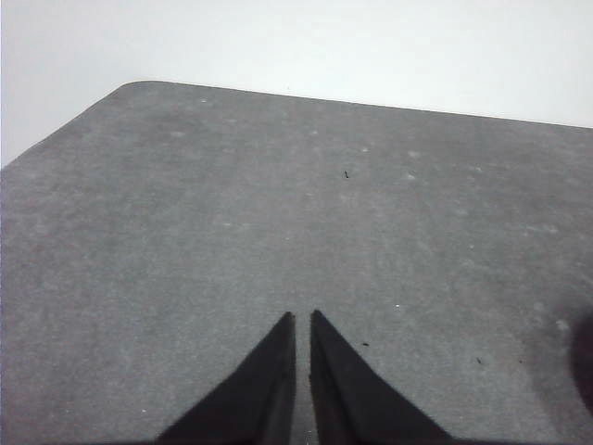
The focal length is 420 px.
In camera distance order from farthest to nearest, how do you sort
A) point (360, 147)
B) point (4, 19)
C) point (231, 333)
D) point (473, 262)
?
point (4, 19) → point (360, 147) → point (473, 262) → point (231, 333)

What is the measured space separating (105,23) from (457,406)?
0.693 metres

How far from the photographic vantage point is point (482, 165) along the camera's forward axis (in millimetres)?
536

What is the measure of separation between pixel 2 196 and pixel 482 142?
578 millimetres

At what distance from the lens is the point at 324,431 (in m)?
0.099

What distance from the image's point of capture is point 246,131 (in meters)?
0.554

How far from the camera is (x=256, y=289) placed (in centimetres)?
30.3

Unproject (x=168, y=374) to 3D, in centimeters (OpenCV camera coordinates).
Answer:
(-7.6, 8.5, 23.8)

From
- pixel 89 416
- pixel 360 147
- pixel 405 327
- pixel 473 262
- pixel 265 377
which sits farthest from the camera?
pixel 360 147

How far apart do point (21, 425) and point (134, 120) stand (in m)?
0.421

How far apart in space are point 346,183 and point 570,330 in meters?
0.245

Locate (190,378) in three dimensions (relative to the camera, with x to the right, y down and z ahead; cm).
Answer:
(-6.4, 8.8, 23.7)

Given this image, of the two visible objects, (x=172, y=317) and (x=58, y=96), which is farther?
(x=58, y=96)

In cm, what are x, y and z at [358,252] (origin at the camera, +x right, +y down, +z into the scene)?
(4.6, 2.5, 35.3)

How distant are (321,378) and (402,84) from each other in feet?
2.184

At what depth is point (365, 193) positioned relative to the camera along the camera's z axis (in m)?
0.443

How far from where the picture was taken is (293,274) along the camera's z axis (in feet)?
1.051

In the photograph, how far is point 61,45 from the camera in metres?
0.660

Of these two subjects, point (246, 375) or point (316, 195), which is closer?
point (246, 375)

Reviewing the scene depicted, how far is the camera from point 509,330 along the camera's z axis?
0.965ft

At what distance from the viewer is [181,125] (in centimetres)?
54.6

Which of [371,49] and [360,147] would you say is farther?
[371,49]

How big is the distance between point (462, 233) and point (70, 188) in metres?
0.367
